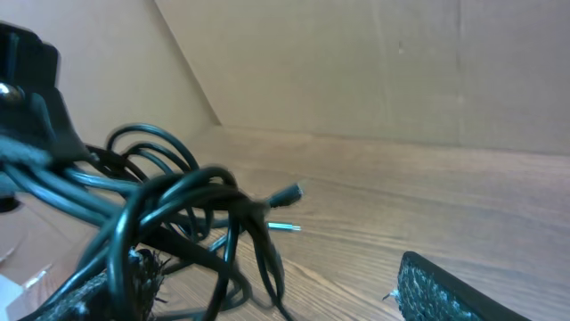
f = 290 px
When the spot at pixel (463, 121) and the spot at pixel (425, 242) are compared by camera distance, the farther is the spot at pixel (463, 121).
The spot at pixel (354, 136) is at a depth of 0.77 m.
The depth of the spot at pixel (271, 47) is 0.74 m.
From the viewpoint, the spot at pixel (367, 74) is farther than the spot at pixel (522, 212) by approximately 0.17 m.
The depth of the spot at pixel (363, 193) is 0.61 m.
